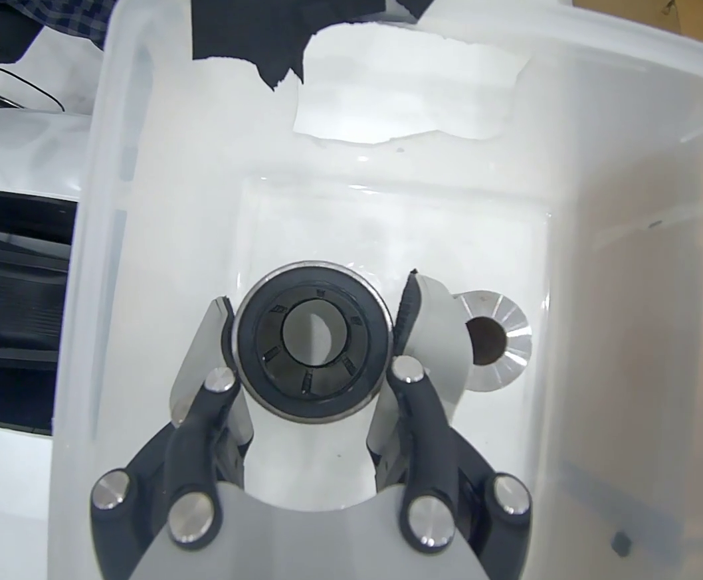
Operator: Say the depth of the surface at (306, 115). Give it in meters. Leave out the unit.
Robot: 0.119
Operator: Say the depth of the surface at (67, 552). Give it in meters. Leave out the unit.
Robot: 0.063
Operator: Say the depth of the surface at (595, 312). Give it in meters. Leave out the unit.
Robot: 0.147
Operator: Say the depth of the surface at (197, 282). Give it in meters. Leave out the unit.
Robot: 0.144
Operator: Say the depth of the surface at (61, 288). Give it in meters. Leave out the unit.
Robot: 0.437
